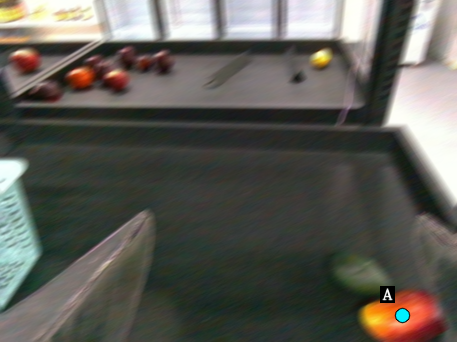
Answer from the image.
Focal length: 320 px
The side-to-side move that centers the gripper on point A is 0.19 metres to the right.
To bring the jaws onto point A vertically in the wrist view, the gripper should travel 0.34 metres down.
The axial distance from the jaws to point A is 0.19 metres.
